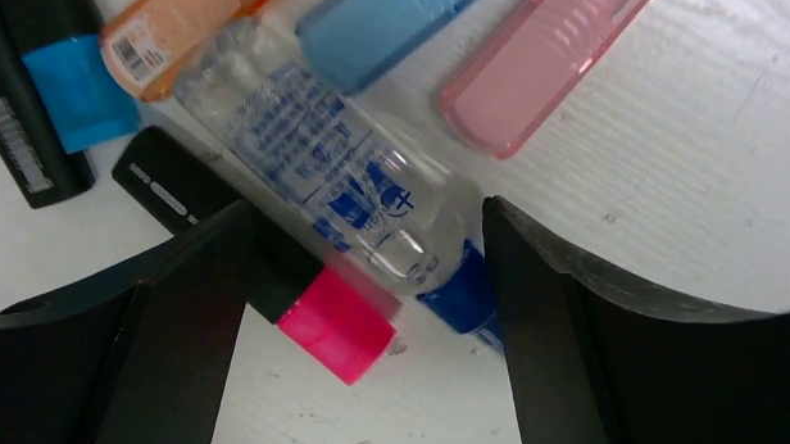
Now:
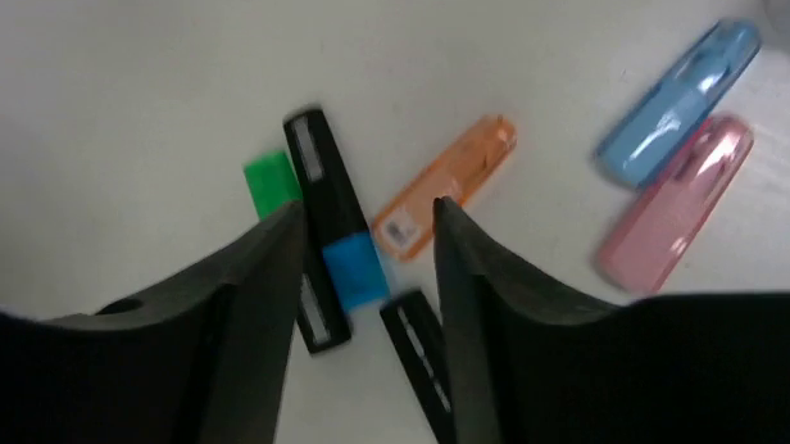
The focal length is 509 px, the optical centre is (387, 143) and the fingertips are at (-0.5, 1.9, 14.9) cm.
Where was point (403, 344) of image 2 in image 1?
[153, 203]
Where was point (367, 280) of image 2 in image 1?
[101, 108]
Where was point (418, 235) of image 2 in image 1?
[165, 66]
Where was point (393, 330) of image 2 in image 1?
[133, 187]
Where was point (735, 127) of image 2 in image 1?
out of view
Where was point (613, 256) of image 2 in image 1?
[463, 94]
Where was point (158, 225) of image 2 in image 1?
out of view
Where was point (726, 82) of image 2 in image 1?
out of view
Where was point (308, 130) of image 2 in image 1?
out of view
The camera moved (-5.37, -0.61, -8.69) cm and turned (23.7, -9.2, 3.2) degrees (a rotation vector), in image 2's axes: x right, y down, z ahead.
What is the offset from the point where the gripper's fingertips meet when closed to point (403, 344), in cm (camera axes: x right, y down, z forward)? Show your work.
Same point in image 1: (153, 203)
Lens distortion: small
Corrected for the turn = (153, 203) rotated by (-23.7, 9.2, -3.2) degrees = (230, 443)
Disparity in x = 230 - 403 = -173 px
Pixels from centre = 230 - 387 = -157 px
Depth = (focal length · move right - pixels from centre · move ahead) / disparity = (509 · (-5.37) - (-157) · (-8.69)) / (-173) = (-2733.33 - 1364.33) / (-173) = -4097.66 / (-173) = 23.7 cm
Right of the camera = (x - centre x) · depth / focal length = (403 - 387) · 23.7 / 509 = 0.7 cm
Down from the camera = (y - centre y) · depth / focal length = (344 - 143) · 23.7 / 509 = 9.4 cm
Offset = (right, down, depth) - fingertips = (0.7, 9.4, 23.7) - (-0.5, 1.9, 14.9) = (1.2, 7.5, 8.8) cm
Would closing now pinch that exact spot? no
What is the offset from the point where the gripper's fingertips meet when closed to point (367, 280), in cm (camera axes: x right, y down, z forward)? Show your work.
Same point in image 1: (101, 108)
Lens distortion: small
Corrected for the turn = (101, 108) rotated by (-23.7, 9.2, -3.2) degrees = (191, 335)
Disparity in x = 191 - 367 = -176 px
Pixels from centre = 191 - 387 = -196 px
Depth = (focal length · move right - pixels from centre · move ahead) / disparity = (509 · (-5.37) - (-196) · (-8.69)) / (-176) = (-2733.33 - 1703.24) / (-176) = -4436.57 / (-176) = 25.2 cm
Right of the camera = (x - centre x) · depth / focal length = (367 - 387) · 25.2 / 509 = -1.0 cm
Down from the camera = (y - centre y) · depth / focal length = (280 - 143) · 25.2 / 509 = 6.8 cm
Offset = (right, down, depth) - fingertips = (-1.0, 6.8, 25.2) - (-0.5, 1.9, 14.9) = (-0.5, 4.9, 10.3) cm
Would closing now pinch that exact spot? no
